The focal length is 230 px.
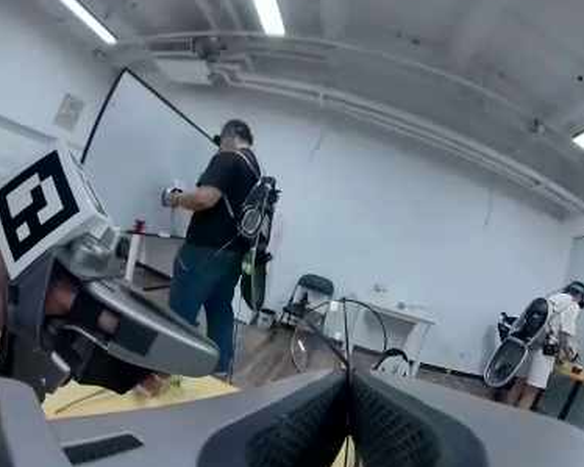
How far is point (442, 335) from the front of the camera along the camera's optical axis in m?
2.461

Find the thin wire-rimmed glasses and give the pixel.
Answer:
(341, 339)

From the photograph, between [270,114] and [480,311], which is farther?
[270,114]

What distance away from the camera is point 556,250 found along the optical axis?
6.815 feet

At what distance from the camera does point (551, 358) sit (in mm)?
968

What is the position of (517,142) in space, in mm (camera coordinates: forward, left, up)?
(2175, -2923, 1329)

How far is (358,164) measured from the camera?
2909 mm

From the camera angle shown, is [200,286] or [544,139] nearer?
[200,286]

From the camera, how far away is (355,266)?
2787 mm

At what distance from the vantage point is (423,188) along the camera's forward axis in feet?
8.853

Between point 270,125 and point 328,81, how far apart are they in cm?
96.5

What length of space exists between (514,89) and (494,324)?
10.497ft

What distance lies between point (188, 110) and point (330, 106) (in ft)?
7.599

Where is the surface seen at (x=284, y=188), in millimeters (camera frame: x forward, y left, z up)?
(3093, 99, 585)

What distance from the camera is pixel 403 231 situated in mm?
2703

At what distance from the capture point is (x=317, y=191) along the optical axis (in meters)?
2.991

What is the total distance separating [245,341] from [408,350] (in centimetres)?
195.8
